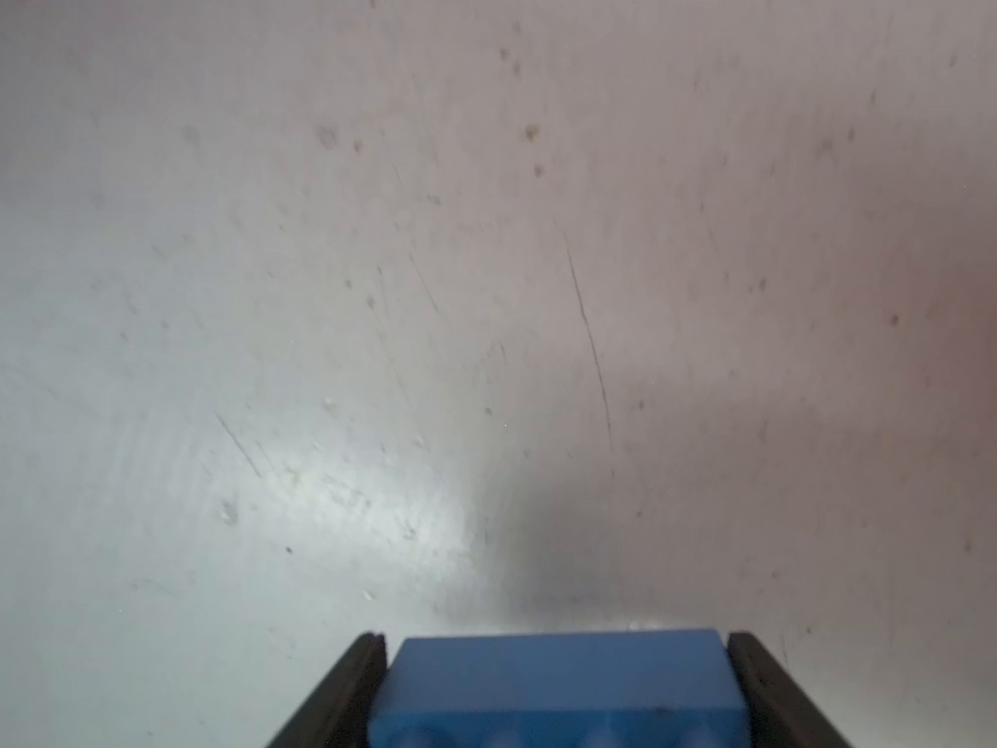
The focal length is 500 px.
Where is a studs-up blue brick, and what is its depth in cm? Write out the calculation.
Location: (552, 727)
Opposite edges: (368, 727), (748, 727)
Apparent span = 748 - 368 = 380 px
Real span ≈ 6.2 cm
Depth = focal length × real span / apparent span = 500 × 6.2 / 380 = 8.2 cm
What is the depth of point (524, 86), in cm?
13.2
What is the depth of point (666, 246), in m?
0.132
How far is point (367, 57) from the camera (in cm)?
13.4
